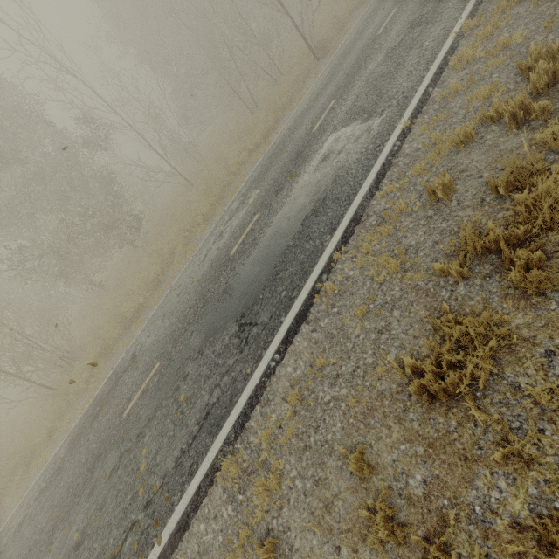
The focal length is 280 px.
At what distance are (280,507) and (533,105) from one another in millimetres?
6268

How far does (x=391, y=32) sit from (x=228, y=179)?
28.1 feet

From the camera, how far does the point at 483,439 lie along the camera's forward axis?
8.28ft

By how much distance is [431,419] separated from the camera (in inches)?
113

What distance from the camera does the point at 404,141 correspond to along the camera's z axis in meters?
5.81

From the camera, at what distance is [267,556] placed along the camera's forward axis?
119 inches

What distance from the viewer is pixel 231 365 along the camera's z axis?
530 cm

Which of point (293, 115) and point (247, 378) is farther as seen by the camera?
point (293, 115)

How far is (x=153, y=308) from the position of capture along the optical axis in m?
11.3

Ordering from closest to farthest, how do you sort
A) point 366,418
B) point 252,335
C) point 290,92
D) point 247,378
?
point 366,418 → point 247,378 → point 252,335 → point 290,92

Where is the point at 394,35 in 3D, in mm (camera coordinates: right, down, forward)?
(3743, -7956, 9109)

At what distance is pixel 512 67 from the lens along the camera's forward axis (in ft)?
16.2

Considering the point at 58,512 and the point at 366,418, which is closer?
the point at 366,418

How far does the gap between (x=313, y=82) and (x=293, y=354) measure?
14846 millimetres

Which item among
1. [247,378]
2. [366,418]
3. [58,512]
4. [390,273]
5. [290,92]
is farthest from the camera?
[290,92]

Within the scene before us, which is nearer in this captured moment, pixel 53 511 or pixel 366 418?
pixel 366 418

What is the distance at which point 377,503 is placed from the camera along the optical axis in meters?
2.61

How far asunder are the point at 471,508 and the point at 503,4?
9.23 metres

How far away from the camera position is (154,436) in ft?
18.6

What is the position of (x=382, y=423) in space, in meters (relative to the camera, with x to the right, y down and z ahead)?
(1.16, 1.63, 3.17)

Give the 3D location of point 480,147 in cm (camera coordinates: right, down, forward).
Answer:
(318, -209, 442)

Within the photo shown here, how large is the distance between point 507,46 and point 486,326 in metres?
5.94

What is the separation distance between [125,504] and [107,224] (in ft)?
53.5
